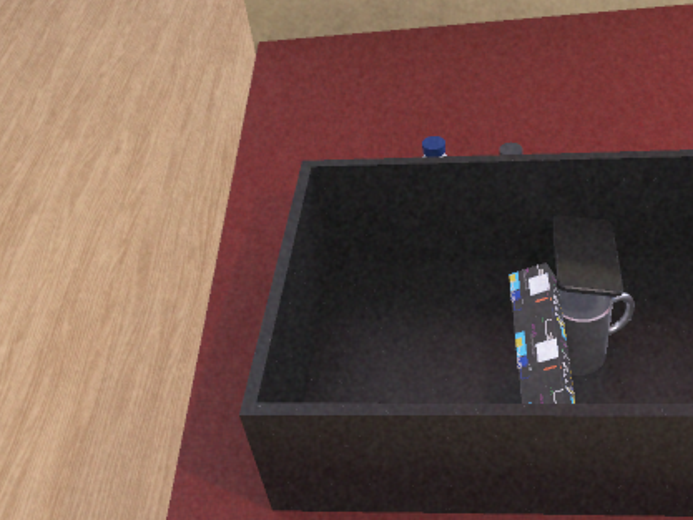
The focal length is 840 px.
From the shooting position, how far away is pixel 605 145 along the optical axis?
1312mm

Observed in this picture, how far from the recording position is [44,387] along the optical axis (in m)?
2.132

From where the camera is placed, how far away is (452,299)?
1102 mm

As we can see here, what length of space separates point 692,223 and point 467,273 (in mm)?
300

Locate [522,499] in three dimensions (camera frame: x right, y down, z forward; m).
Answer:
(0.179, 0.244, 0.848)

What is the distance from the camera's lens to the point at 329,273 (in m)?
1.169

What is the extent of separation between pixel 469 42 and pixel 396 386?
2.754 feet

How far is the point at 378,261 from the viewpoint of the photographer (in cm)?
117.4

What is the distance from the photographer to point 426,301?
1.106m

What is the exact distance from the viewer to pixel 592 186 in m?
1.045

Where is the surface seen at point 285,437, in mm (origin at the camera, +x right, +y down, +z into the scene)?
(-59, 171, 815)

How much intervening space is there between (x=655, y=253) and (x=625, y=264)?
1.72 inches

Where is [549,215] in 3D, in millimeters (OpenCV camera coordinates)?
(265, -59, 1084)

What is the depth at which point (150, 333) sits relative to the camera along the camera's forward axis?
2.225 m

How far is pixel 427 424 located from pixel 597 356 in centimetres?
29.3

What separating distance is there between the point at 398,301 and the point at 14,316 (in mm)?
1562

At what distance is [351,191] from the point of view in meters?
1.094
